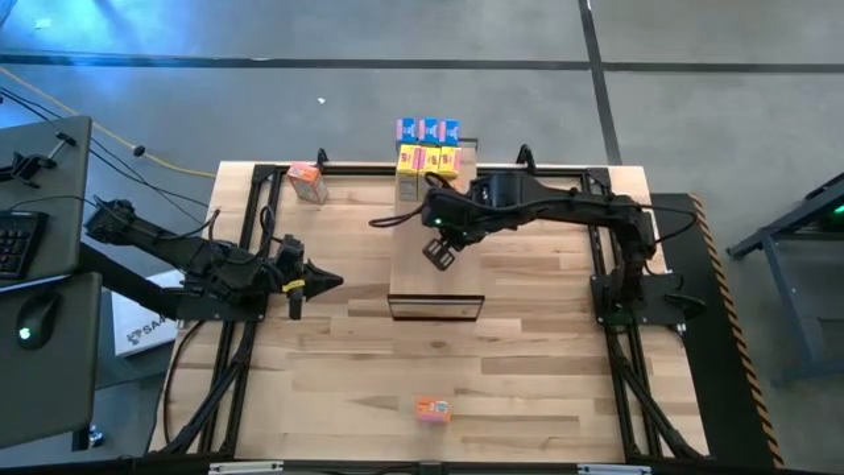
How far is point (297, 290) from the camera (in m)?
0.727
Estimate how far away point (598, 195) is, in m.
0.642
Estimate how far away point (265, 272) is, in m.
0.759
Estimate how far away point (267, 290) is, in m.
0.774
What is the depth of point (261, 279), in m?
0.762
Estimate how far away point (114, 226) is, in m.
0.758
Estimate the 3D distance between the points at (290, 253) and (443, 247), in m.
0.274
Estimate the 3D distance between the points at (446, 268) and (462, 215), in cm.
13.6
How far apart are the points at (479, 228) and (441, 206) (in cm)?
7.9
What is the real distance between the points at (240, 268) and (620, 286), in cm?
74.8
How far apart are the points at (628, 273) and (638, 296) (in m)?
0.105
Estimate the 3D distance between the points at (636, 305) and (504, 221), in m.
0.502
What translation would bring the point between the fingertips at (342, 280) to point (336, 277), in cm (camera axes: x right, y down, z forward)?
-0.9, -0.6, -0.6
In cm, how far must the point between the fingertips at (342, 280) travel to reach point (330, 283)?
2.6
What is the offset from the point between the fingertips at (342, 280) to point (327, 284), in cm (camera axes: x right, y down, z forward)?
-2.5, 0.6, -1.8
